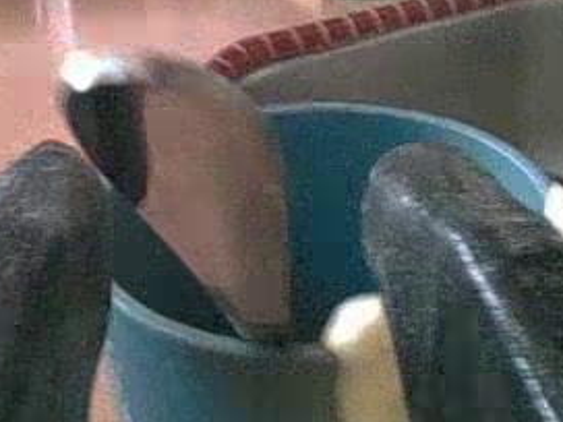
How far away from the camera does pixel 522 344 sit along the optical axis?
67mm

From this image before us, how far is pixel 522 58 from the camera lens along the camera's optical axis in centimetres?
57.7

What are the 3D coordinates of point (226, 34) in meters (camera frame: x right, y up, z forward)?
(-0.034, 0.109, 0.505)

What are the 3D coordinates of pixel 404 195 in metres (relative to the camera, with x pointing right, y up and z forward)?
(0.013, 0.002, 0.093)

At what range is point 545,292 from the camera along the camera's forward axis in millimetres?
71

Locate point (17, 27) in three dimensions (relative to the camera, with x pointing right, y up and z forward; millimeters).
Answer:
(-179, 124, 543)

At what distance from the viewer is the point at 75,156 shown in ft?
0.31

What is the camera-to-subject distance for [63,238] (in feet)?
0.24

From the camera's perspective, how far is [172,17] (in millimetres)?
538

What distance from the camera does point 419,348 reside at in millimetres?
90

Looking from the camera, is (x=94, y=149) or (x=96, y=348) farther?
(x=94, y=149)

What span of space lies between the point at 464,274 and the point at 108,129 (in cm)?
8.9

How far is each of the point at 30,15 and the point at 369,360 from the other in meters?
0.51

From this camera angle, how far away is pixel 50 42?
1.674 feet

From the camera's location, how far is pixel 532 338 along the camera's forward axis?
6.7 centimetres

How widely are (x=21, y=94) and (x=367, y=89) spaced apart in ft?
0.70

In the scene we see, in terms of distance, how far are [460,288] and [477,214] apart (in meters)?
0.01

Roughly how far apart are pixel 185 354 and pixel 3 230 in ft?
0.19

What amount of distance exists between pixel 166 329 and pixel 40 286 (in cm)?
6.0
